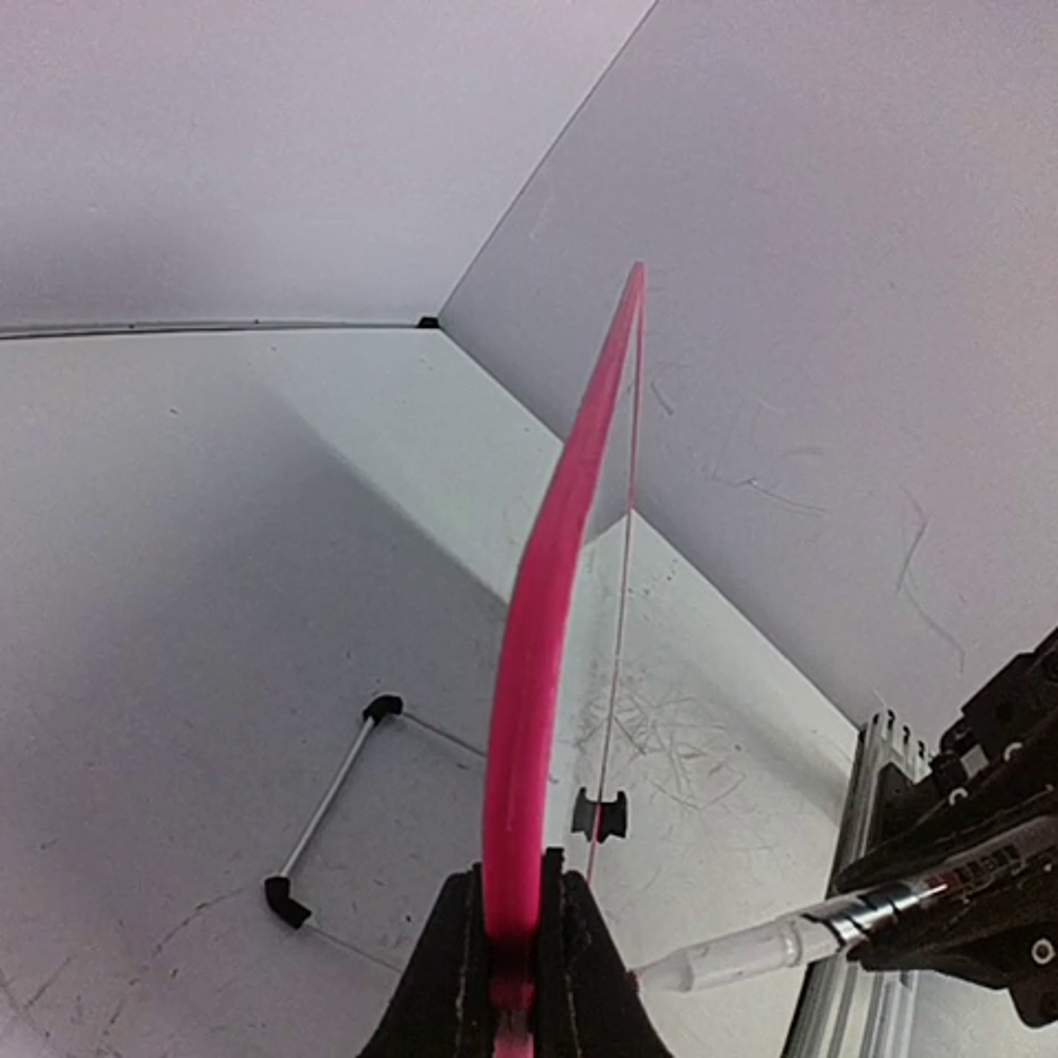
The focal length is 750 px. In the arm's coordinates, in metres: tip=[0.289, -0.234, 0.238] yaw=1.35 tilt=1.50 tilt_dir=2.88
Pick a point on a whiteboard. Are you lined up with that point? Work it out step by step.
Whiteboard: pixel (364, 596)
Where the gripper would land if lowered vertically: below the picture
Error right in the picture ≈ 0.014 m
Error up in the picture ≈ 0.337 m
Picture right, in the arm's axes = (cos(yaw), sin(yaw)) = (cos(1.35), sin(1.35)) = (0.219, 0.976)
Picture up, in the arm's axes = (-sin(yaw), cos(yaw)) = (-0.976, 0.219)
Move = error right * picture right + error up * picture up = 0.014 * (0.219, 0.976) + 0.337 * (-0.976, 0.219) = (-0.326, 0.087) m
Goal = tip + move = (0.289, -0.234) + (-0.326, 0.087) = (-0.037, -0.147) m
Length of the move = sqrt((-0.326)^2 + 0.087^2) = 0.337 m
Lined up (within 0.02 m)? 0.337 >= 0.02, so no
